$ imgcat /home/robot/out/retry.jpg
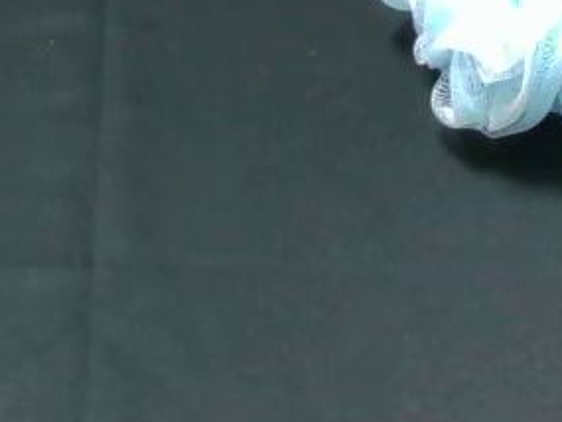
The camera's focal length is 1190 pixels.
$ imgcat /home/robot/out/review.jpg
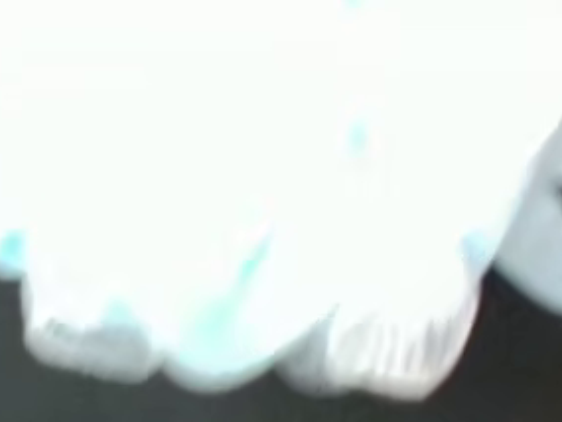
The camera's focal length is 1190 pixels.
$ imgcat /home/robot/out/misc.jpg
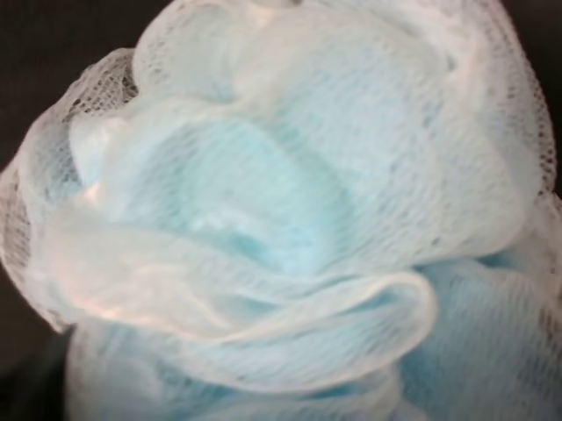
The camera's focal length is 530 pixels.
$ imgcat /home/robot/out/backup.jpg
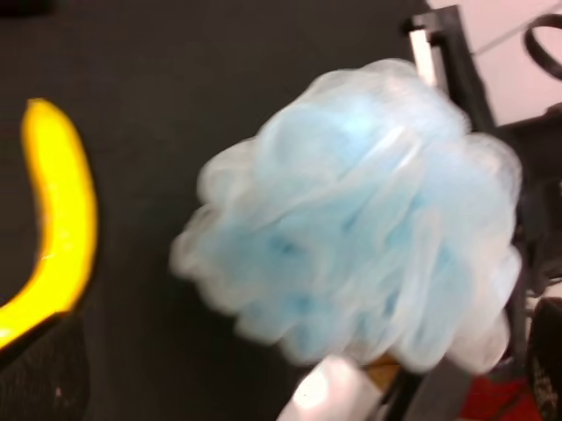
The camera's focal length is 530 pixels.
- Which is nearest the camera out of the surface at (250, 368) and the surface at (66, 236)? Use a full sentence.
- Comparing how far the surface at (250, 368) and the surface at (66, 236) are from the camera, the nearer is the surface at (66, 236).
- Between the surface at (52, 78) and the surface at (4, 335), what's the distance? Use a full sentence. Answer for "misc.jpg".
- As the crow flies, the surface at (52, 78) to the surface at (4, 335) is 3.6 inches.
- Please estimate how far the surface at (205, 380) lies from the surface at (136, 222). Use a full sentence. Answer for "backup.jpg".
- The segment joining the surface at (205, 380) and the surface at (136, 222) has a length of 5.4 inches.
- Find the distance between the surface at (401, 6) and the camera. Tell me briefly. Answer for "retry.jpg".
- The scene depth at the surface at (401, 6) is 17.4 inches.
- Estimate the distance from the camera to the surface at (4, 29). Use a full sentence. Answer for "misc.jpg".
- The distance between the camera and the surface at (4, 29) comes out to 6.9 inches.
